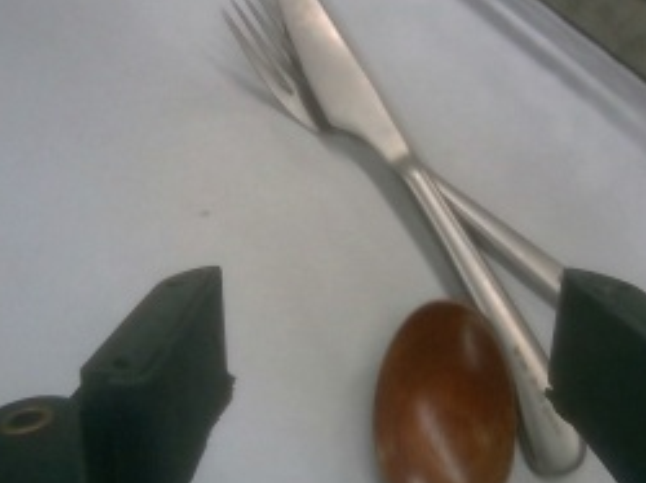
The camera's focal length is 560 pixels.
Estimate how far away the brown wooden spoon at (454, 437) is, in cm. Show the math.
Physical span ~ 4.1 cm
Opposite edges: (373, 437), (515, 437)
Span in the image = 515 - 373 = 142 px
Depth = focal length * physical span / span in the image = 560 * 4.1 / 142 = 16.2 cm
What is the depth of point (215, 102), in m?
0.221
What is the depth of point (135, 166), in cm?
21.1
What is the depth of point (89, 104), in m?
0.222
